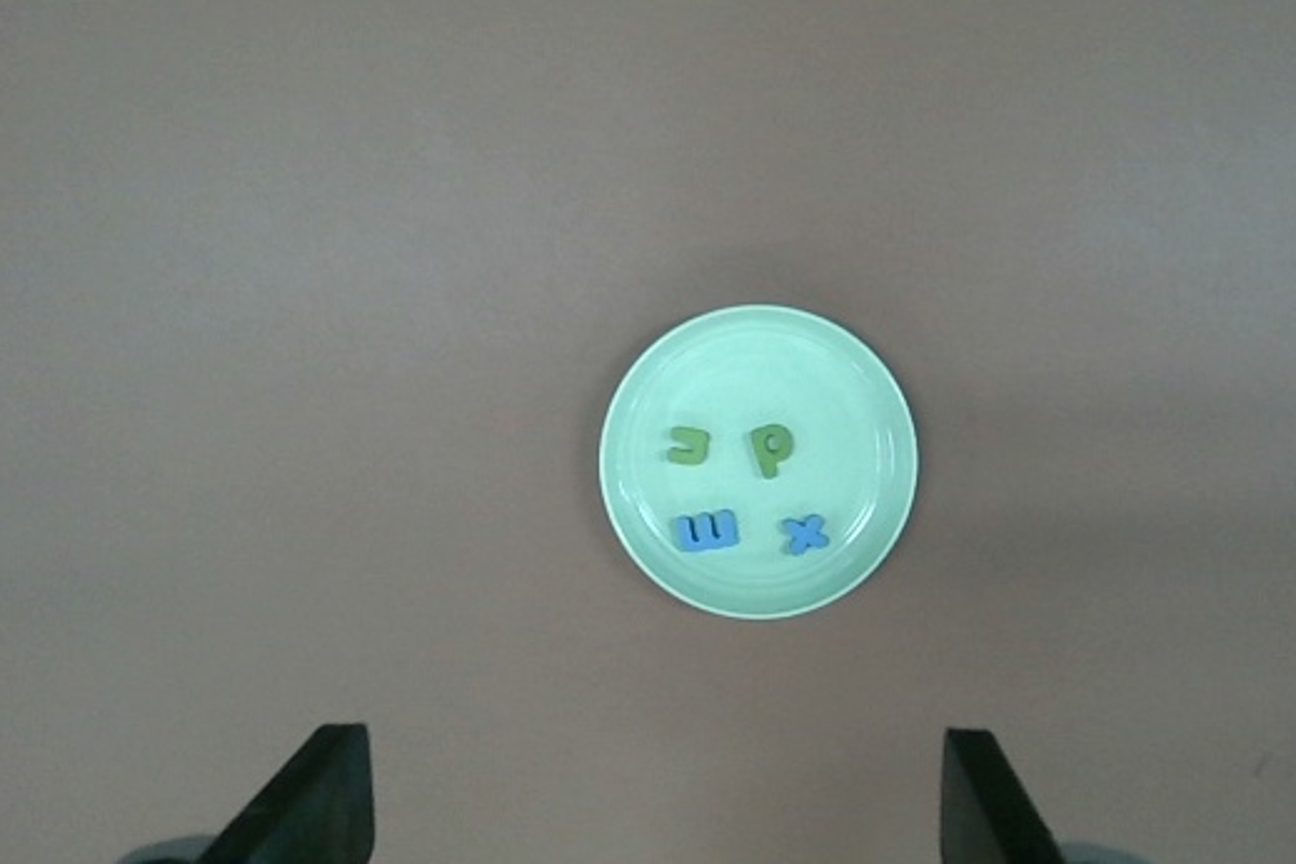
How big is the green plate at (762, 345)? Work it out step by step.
Actual size ≈ 20.2 cm
Edge pixels: (598, 463), (917, 463)
Size in pixels = 917 − 598 = 319 px
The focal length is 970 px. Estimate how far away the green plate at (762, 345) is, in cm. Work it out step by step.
Distance from the camera = focal length × actual size ÷ size in pixels = 970 × 20.2 ÷ 319 = 61.4 cm
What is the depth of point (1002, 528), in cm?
64.2
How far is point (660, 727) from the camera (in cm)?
65.6
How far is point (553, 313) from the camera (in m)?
0.628
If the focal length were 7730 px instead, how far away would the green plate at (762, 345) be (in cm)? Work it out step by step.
Distance from the camera = focal length × actual size ÷ size in pixels = 7730 × 20.2 ÷ 319 = 489.5 cm
